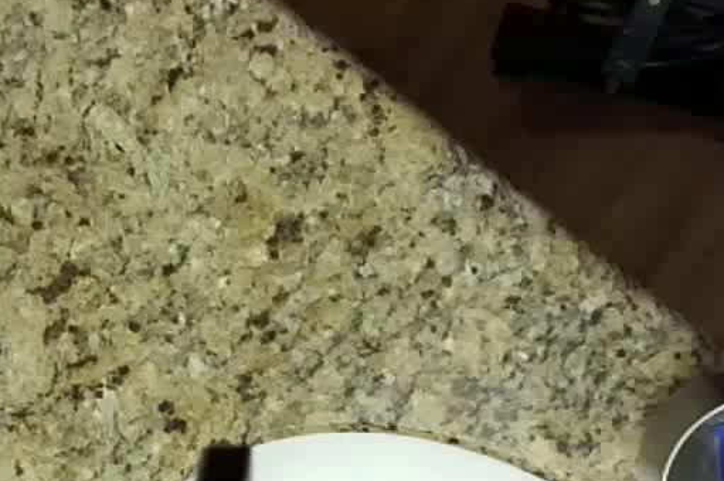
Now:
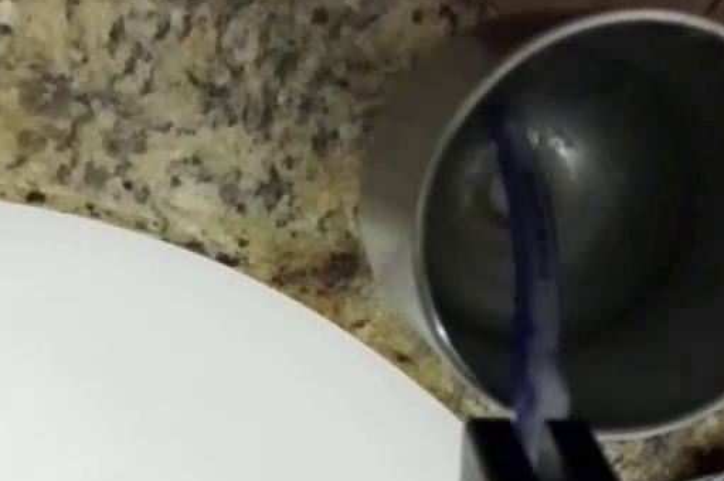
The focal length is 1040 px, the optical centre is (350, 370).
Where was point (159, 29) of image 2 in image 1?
[530, 356]
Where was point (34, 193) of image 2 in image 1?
[453, 438]
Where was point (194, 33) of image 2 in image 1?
[549, 359]
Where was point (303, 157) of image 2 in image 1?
[607, 429]
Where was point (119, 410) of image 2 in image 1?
out of view
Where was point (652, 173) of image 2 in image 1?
out of view
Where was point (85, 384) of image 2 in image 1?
out of view
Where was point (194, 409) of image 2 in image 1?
out of view
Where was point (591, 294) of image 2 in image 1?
out of view
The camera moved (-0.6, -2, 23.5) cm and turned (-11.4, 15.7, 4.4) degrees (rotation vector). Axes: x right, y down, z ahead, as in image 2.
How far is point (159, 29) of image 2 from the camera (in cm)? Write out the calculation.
Match in image 1: (530, 356)
Lens distortion: small
Corrected for the turn = (530, 356) rotated by (11.4, -15.7, -4.4) degrees = (233, 143)
Parallax in y = 143 - 29 = 114 px
Pixels from centre = 143 - 370 = -227 px
Depth = (focal length * move down - pixels from centre * move ahead) / parallax = (1040 * (-2) - (-227) * 23.5) / 114 = (-2080 - (-5334.5)) / 114 = 3254.5 / 114 = 28.5 cm
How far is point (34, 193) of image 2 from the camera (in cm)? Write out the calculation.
Match in image 1: (453, 438)
Lens distortion: small
Corrected for the turn = (453, 438) rotated by (11.4, -15.7, -4.4) degrees = (162, 232)
Parallax in x = 162 - 34 = 128 px
Pixels from centre = 162 - 350 = -188 px
Depth = (focal length * move right - pixels from centre * move ahead) / parallax = (1040 * (-0.6) - (-188) * 23.5) / 128 = (-624 - (-4418)) / 128 = 3794 / 128 = 29.6 cm
